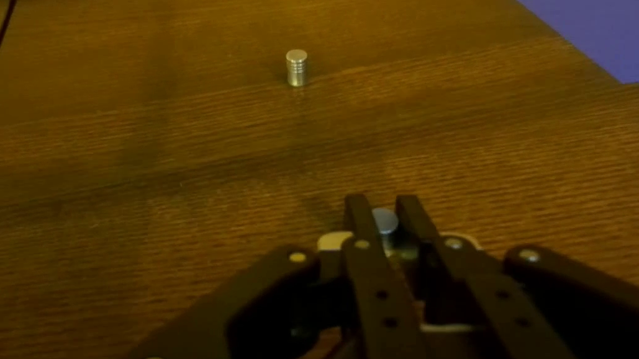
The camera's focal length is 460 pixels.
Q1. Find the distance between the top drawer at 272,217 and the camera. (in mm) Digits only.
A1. 193

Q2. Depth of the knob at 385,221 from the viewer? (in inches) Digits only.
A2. 6.1

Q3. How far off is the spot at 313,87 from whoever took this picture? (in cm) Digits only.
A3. 25.9

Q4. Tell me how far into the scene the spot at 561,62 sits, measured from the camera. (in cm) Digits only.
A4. 27.7

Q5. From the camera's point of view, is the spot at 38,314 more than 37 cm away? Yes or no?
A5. No.

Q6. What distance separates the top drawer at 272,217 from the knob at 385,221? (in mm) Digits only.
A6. 57

